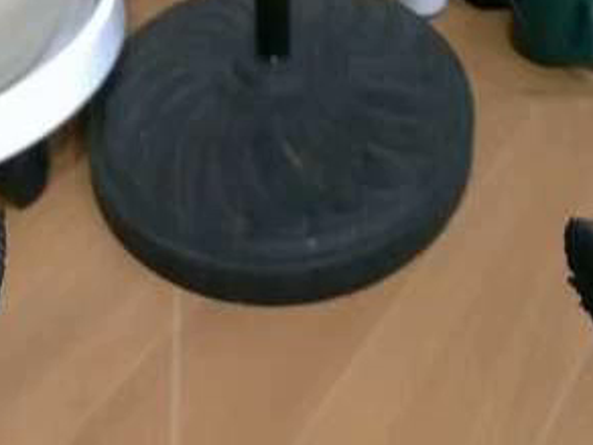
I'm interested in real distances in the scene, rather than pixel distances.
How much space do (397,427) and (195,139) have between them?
27.8 centimetres

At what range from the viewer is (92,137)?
2.208 feet

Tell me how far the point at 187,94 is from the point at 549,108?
39.0 cm

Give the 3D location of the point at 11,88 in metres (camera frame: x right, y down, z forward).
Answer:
(-0.279, -0.099, 0.615)

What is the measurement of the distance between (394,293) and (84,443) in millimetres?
284

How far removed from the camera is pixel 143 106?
0.68 m

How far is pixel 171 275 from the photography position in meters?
0.60

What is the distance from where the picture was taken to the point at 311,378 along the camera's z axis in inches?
21.58

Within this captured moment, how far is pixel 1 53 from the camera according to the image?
23.09 inches

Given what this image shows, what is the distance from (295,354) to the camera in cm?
56.0

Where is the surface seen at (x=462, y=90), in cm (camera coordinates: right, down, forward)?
(16.9, -10.3, 70.6)

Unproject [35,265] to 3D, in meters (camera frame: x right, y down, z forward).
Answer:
(-0.254, 0.031, 0.617)

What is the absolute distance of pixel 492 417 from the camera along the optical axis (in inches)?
20.89

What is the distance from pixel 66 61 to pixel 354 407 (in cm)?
37.1

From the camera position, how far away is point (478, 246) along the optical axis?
632mm

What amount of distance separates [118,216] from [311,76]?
0.22m

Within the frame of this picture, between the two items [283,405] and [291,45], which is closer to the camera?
[283,405]

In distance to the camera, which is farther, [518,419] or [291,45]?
[291,45]

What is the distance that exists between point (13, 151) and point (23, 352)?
151mm

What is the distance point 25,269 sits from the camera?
613mm

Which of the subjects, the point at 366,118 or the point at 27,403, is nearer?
the point at 27,403
